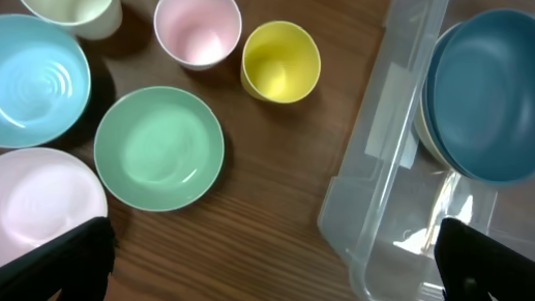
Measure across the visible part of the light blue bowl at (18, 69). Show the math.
Physical span ≈ 12.1 cm
Edges: (18, 14), (18, 147)
Span in the image = 147 − 14 = 133 px
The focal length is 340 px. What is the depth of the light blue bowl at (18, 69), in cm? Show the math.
Distance = focal length × physical span ÷ span in the image = 340 × 12.1 ÷ 133 = 30.9 cm
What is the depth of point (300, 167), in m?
0.398
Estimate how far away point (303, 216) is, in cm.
39.5
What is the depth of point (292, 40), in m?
0.342
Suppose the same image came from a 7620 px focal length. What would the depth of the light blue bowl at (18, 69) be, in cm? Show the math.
Distance = focal length × physical span ÷ span in the image = 7620 × 12.1 ÷ 133 = 693.2 cm
